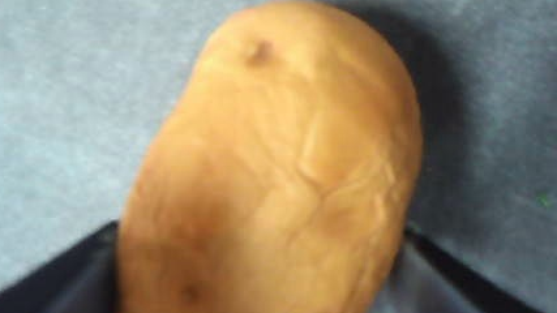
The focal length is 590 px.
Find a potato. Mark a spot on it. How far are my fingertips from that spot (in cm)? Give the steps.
Where the fingertips would meet: at (264, 235), depth ≈ 13.4 cm
Potato: at (274, 217), depth ≈ 9.8 cm
Forward = object depth − fingertip depth = 9.8 − 13.4 = -3.6 cm
Right of the fingertips ≈ 0.2 cm
Down from the fingertips ≈ -1.0 cm
Distance = √(forward² + right² + down²) = √((-3.6)² + 0.2² + (-1.0)²) = 3.7 cm
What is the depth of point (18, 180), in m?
0.172
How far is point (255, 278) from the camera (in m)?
0.098
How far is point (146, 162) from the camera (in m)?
0.112
